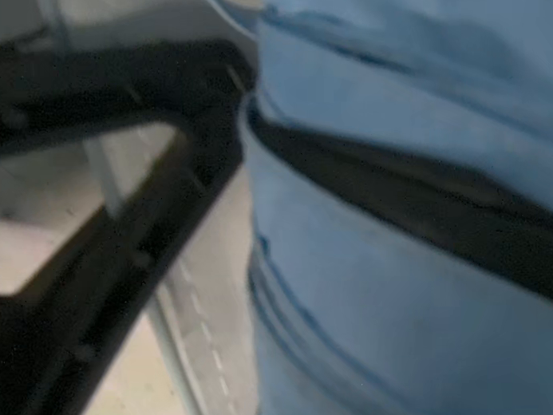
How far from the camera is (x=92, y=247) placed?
110 mm

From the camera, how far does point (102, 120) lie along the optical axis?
0.316 feet

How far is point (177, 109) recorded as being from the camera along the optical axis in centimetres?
10.2

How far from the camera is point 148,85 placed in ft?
0.326

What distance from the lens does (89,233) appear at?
0.113 m

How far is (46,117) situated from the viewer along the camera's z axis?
0.097 meters
